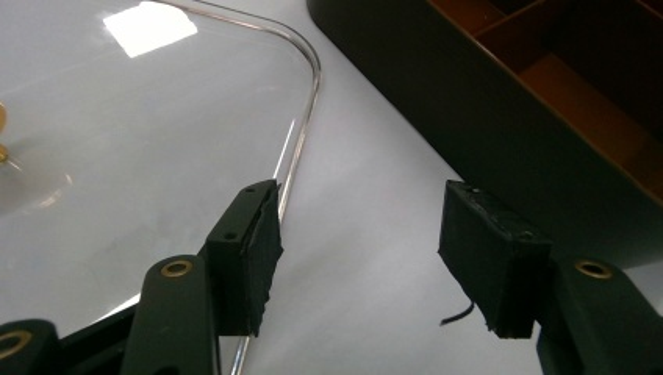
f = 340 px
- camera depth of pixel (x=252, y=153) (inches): 6.7
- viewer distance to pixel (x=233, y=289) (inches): 2.7
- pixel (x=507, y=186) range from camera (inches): 6.3
